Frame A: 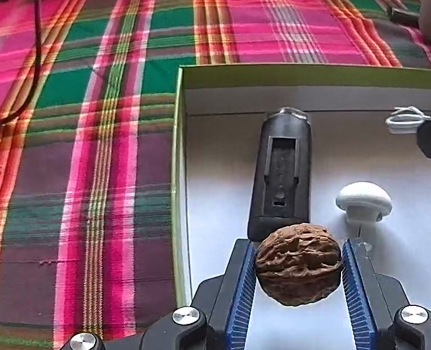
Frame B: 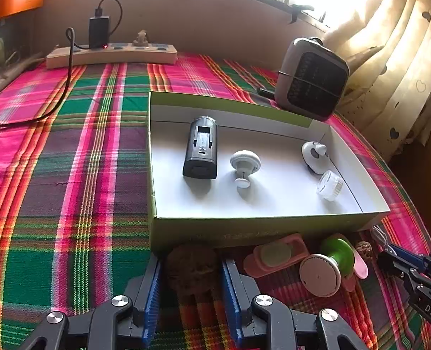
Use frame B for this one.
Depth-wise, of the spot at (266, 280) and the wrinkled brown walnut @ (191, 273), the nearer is the wrinkled brown walnut @ (191, 273).
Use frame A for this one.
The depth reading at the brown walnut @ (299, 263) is 11 cm.
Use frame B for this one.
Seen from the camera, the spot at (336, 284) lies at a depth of 11 cm.
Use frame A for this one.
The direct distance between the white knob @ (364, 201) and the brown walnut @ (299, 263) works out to 5 cm.
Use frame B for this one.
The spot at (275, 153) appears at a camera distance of 24 cm.
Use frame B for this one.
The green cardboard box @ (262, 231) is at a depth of 13 cm.
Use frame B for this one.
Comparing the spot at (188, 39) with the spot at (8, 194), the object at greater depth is the spot at (188, 39).
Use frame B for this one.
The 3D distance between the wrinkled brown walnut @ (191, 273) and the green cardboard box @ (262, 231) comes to 5 cm.
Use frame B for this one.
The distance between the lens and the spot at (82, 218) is 12 cm.
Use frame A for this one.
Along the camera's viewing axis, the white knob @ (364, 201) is 14 cm out.
